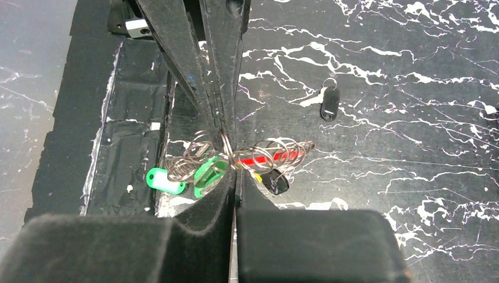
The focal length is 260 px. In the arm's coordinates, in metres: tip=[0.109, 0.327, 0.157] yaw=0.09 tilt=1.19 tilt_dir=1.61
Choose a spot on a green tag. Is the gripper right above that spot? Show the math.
Green tag: pixel (156, 178)
Where the gripper would land: (225, 199)
Offset right in the picture: about -0.074 m
Offset up in the picture: about 0.021 m
Picture right, in the arm's axes = (cos(yaw), sin(yaw)) = (cos(0.09), sin(0.09)) = (0.996, 0.090)
Picture up, in the arm's axes = (-sin(yaw), cos(yaw)) = (-0.090, 0.996)
Move = offset right * picture right + offset up * picture up = -0.074 * (0.996, 0.090) + 0.021 * (-0.090, 0.996) = (-0.076, 0.014) m
Goal = tip + move = (0.109, 0.327) + (-0.076, 0.014) = (0.033, 0.341) m
Length of the move = sqrt((-0.076)^2 + 0.014^2) = 0.077 m
Lined up (within 0.02 m)? 0.077 >= 0.02, so no
